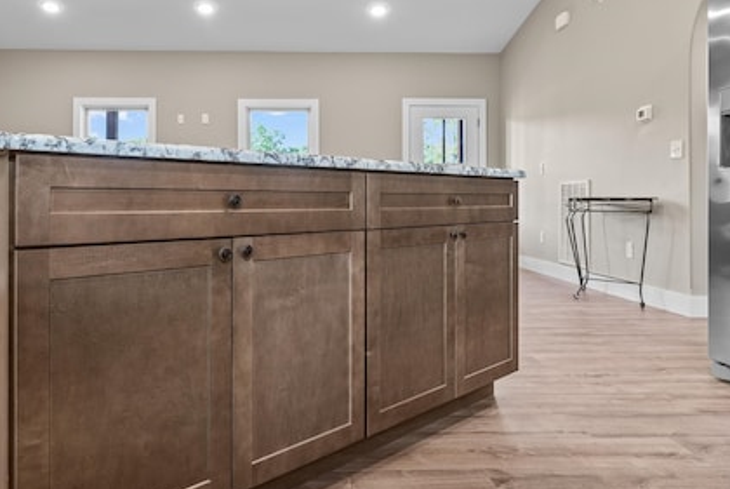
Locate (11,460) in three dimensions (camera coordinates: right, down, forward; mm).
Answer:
(-584, 354, 902)

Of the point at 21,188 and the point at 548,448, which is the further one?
the point at 548,448

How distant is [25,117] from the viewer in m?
6.65

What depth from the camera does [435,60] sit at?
23.9 ft

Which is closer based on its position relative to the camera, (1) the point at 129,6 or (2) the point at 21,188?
(2) the point at 21,188

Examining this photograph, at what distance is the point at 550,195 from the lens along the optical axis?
585 cm

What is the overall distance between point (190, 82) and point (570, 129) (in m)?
4.57

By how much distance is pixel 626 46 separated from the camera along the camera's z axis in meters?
4.34

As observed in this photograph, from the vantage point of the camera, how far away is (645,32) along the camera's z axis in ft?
13.4

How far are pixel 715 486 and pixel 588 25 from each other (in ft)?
14.1

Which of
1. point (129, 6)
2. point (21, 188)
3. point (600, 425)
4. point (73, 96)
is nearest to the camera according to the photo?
point (21, 188)

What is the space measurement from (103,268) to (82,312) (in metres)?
0.08

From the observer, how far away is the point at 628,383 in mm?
2447

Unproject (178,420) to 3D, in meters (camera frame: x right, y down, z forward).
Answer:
(-0.38, 0.35, 1.12)

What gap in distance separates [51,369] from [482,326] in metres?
1.44

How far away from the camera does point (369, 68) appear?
7216 mm

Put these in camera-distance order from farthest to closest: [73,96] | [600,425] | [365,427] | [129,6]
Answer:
[73,96]
[129,6]
[600,425]
[365,427]

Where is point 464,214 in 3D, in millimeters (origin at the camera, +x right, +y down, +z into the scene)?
(334, -105, 1922)

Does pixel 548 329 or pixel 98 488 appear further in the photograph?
pixel 548 329

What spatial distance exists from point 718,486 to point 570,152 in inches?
164

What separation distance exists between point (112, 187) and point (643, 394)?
85.2 inches

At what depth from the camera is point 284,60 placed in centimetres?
705

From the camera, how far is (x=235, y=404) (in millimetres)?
1225
